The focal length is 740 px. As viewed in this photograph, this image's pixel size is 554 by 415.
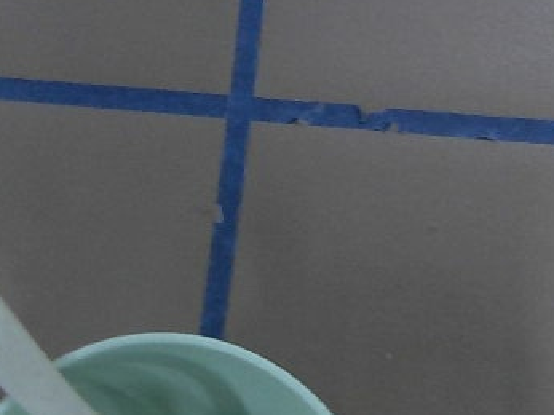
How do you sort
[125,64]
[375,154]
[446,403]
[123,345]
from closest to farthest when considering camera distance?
1. [123,345]
2. [446,403]
3. [375,154]
4. [125,64]

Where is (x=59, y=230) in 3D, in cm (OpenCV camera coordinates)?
(-8.6, 0.9, 29.8)

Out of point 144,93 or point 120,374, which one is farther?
point 144,93

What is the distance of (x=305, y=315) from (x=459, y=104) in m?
0.102

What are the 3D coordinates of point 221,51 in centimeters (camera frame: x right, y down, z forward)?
(-2.3, -6.4, 30.6)

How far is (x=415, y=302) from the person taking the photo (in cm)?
27.6

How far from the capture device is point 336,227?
0.935 feet

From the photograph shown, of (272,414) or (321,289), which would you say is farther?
(321,289)

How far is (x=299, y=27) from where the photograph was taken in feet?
0.996

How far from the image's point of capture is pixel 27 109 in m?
0.311

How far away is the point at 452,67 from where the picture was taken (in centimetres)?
29.2

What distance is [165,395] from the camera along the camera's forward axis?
25.1 cm

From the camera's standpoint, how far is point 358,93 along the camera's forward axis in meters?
0.295

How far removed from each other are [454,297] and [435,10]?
116mm

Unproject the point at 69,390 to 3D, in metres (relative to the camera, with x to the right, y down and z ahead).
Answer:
(-0.062, 0.055, 0.225)

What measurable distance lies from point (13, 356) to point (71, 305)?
68 millimetres

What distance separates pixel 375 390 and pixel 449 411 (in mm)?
28

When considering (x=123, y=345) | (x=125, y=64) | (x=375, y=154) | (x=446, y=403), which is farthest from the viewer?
(x=125, y=64)

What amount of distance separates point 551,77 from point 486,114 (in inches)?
1.17

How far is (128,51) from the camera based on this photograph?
1.019 feet

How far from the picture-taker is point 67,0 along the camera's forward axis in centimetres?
31.9

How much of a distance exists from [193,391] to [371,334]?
0.070m

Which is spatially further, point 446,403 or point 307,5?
point 307,5
